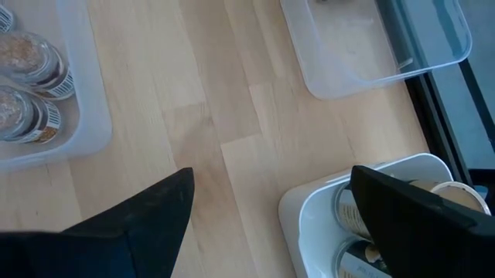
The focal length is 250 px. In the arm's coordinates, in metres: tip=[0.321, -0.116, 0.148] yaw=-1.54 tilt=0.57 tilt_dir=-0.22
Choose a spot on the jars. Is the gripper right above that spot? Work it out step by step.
Jars: pixel (27, 84)
Where the gripper would land: (234, 185)
Error right in the image ≈ -0.167 m
Error up in the image ≈ 0.074 m
Image right, in the arm's axes = (cos(yaw), sin(yaw)) = (cos(-1.54), sin(-1.54)) = (0.031, -1.000)
Image up, in the arm's axes = (-sin(yaw), cos(yaw)) = (1.000, 0.031)
Move = error right × image right + error up × image up = -0.167 × (0.031, -1.000) + 0.074 × (1.000, 0.031) = (0.069, 0.169) m
Target = tip + move = (0.321, -0.116) + (0.069, 0.169) = (0.390, 0.053) m
Length of the move = √(0.069² + 0.169²) = 0.183 m
Lined up (within 0.02 m)? 0.183 ≥ 0.02, so no
